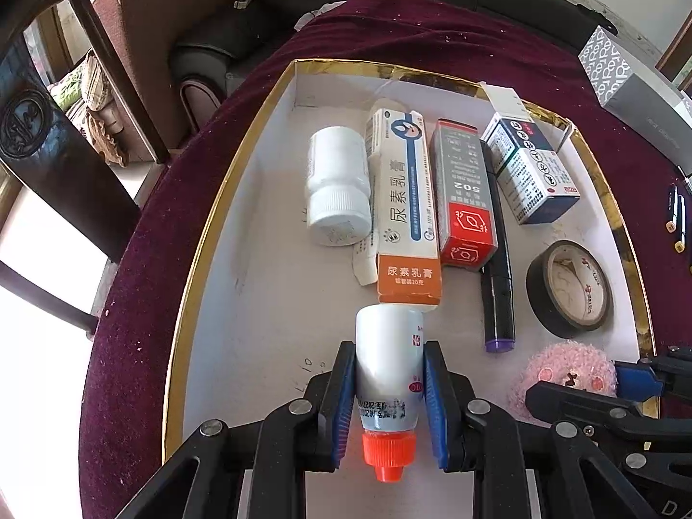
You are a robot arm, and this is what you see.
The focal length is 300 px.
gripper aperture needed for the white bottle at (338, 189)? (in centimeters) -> approximately 2.9 cm
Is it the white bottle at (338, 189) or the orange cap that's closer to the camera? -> the orange cap
